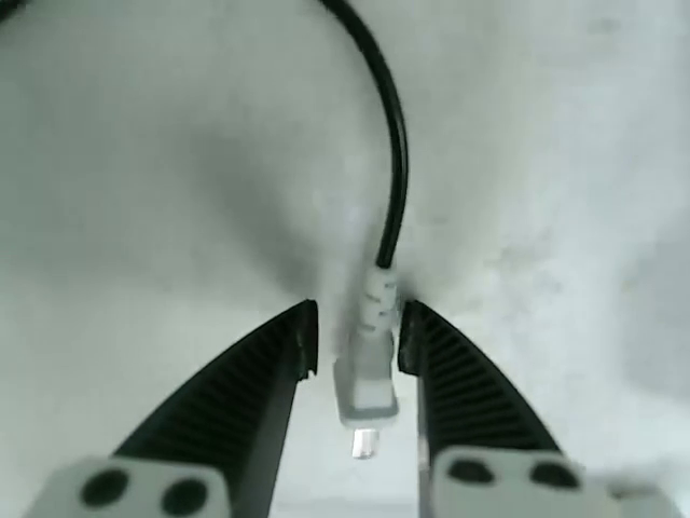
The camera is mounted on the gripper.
The Euclidean distance from the white plug at 367,382 to the surface at 333,460 measures 5.7 cm.
Measured from the camera, the white plug at 367,382 is 12.2 cm away.
Seen from the camera, the surface at 67,410 lies at a depth of 15.9 cm.
The direct distance between the surface at 314,335 and the surface at 43,195 works out to 7.3 cm.
